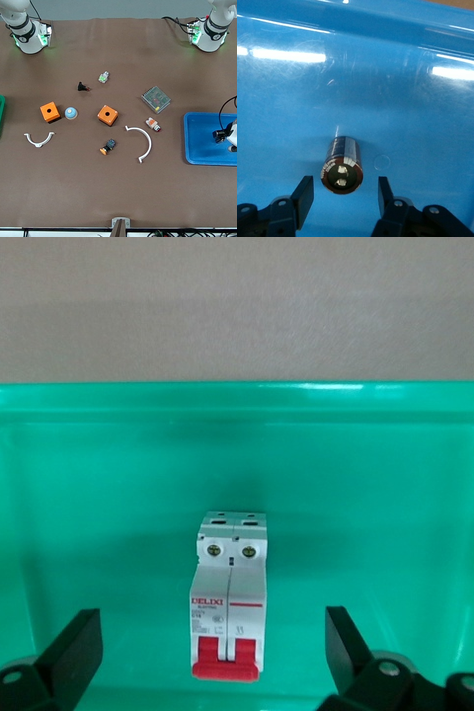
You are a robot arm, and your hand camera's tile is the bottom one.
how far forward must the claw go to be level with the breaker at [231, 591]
Roughly 1.4 cm.

